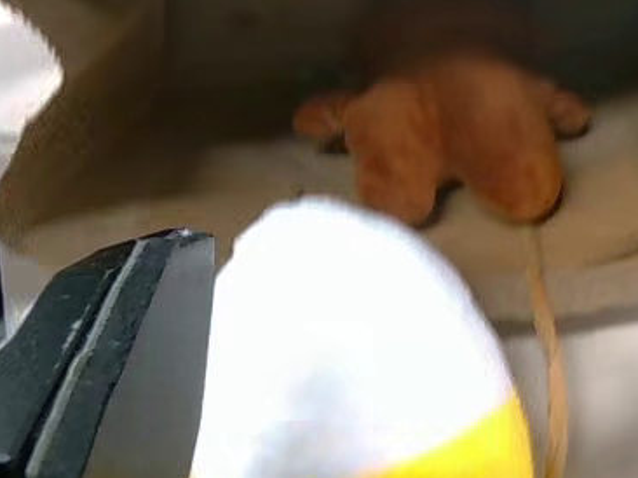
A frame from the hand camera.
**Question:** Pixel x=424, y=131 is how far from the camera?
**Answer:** The depth at pixel x=424, y=131 is 19.9 cm.

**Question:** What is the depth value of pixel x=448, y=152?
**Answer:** Pixel x=448, y=152 is at a depth of 19.9 cm.

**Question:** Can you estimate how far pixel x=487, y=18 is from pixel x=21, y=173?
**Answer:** Straight-line distance, pixel x=21, y=173 to pixel x=487, y=18: 14.7 cm.

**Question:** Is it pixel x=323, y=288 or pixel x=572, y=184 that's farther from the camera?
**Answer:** Between pixel x=323, y=288 and pixel x=572, y=184, the more distant from the lens is pixel x=572, y=184.

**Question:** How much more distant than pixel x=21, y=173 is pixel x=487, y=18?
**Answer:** The additional distance from the camera to pixel x=487, y=18, beyond pixel x=21, y=173, is 3.0 cm.

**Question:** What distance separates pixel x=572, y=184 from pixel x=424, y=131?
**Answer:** Measured point to point, pixel x=572, y=184 and pixel x=424, y=131 are 4.9 cm apart.

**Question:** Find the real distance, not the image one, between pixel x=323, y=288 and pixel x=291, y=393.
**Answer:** Measured in 3D, the distance from pixel x=323, y=288 to pixel x=291, y=393 is 2.3 cm.

